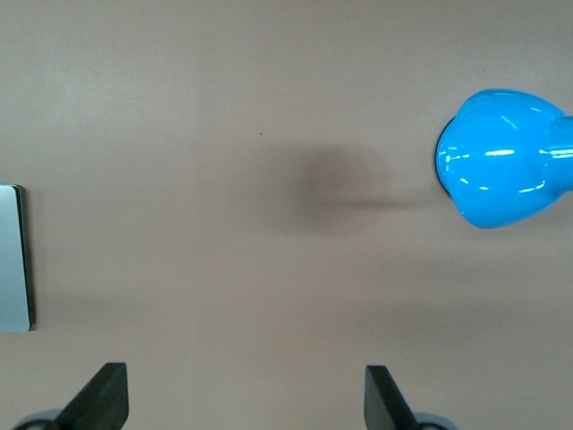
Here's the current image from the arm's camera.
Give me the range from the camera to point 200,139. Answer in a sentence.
From the lens, point 200,139 is about 21.5 inches away.
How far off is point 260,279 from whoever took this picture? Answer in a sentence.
The distance from the camera to point 260,279 is 22.6 inches.
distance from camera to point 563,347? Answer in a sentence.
Looking through the camera, point 563,347 is about 23.8 inches away.
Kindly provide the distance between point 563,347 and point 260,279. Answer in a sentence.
From point 563,347 to point 260,279 it is 18.3 inches.
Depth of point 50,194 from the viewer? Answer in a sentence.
From where the picture was taken, point 50,194 is about 21.6 inches away.
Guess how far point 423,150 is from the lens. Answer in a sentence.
Point 423,150 is at a depth of 22.0 inches.
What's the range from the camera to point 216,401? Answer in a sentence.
Point 216,401 appears at a camera distance of 23.5 inches.
